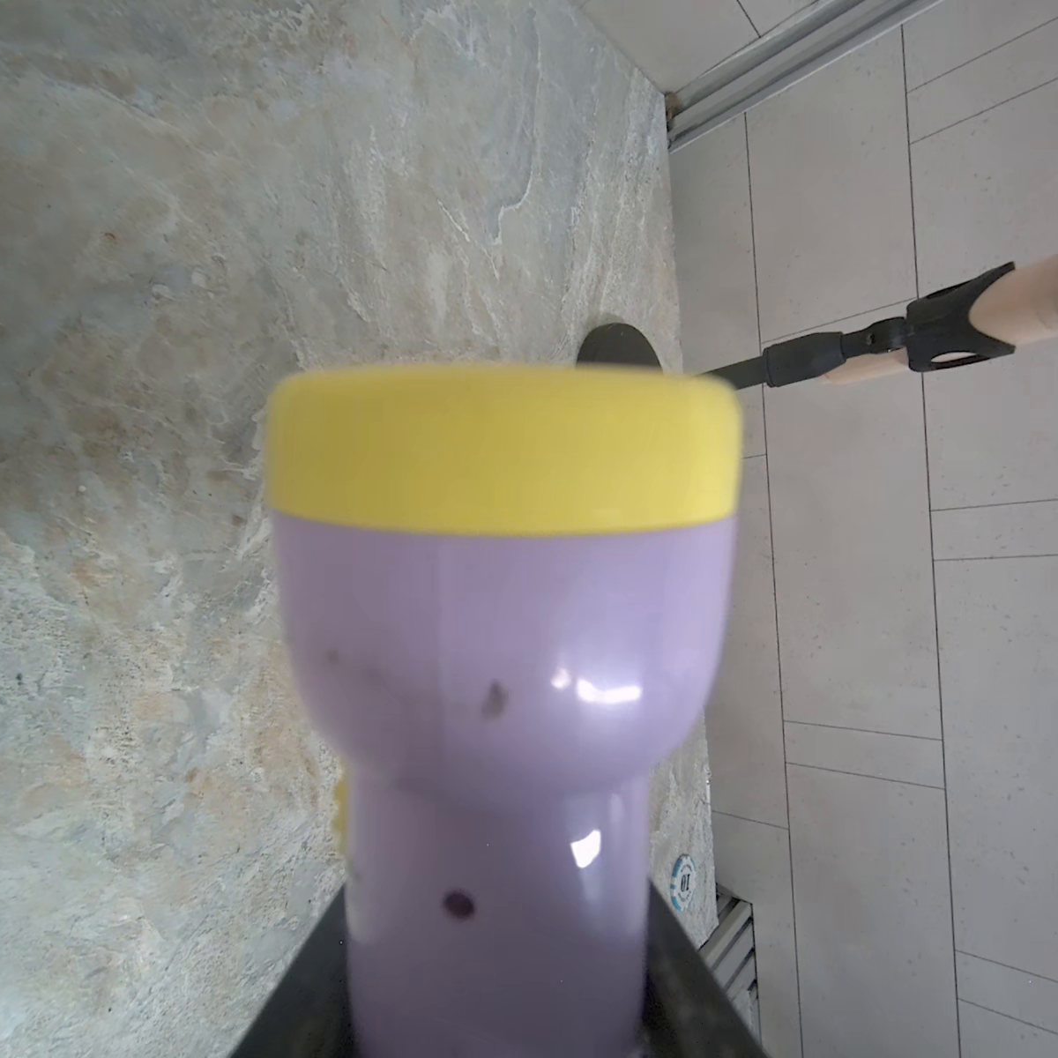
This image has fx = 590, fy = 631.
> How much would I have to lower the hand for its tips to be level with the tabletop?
17.3 centimeters
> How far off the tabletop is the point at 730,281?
2.0 centimeters
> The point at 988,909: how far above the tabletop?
18.8 centimeters
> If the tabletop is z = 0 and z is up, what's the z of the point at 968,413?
19.4 centimeters
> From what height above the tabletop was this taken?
24.1 centimeters
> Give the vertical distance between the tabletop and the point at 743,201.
3.8 centimeters
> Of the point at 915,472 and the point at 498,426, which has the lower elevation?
The point at 915,472
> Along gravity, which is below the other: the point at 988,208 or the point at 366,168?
The point at 366,168
